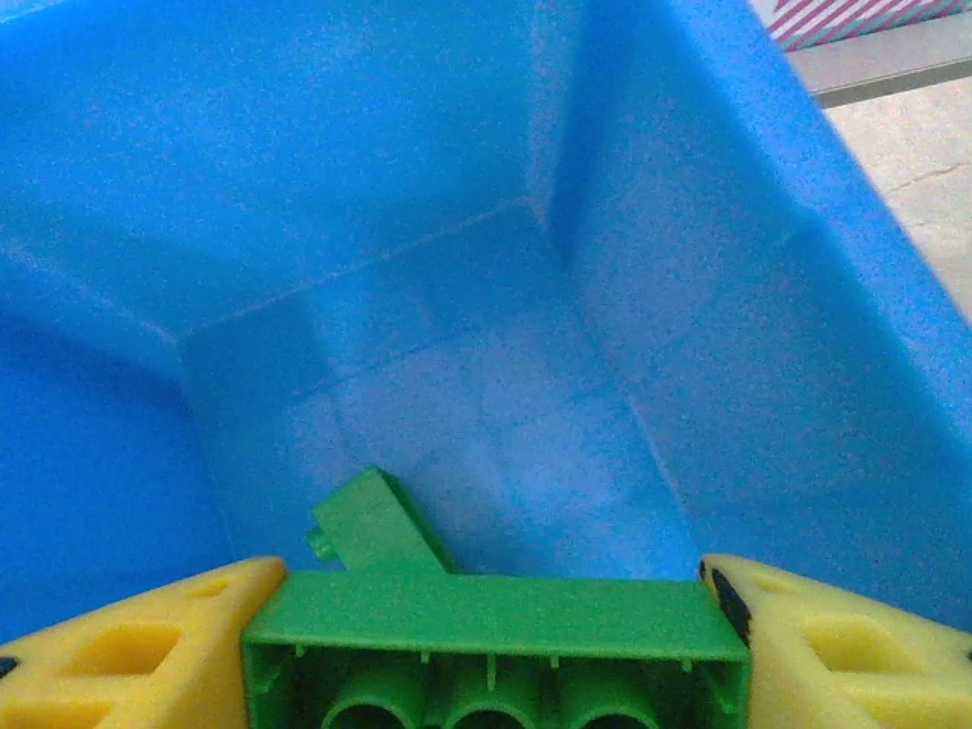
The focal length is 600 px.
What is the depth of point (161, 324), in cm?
17.9
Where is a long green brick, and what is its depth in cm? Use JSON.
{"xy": [494, 638], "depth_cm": 7.3}
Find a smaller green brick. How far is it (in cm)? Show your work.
Pixel: (372, 524)
Edge pixels: (337, 561), (413, 517)
Size in the image = √((413 − 337)² + (561 − 517)²) = 88 px
Physical size ≈ 2.1 cm
Distance = focal length × physical size / size in the image = 600 × 2.1 / 88 = 14.3 cm
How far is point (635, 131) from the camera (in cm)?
11.3
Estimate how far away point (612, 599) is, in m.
0.081
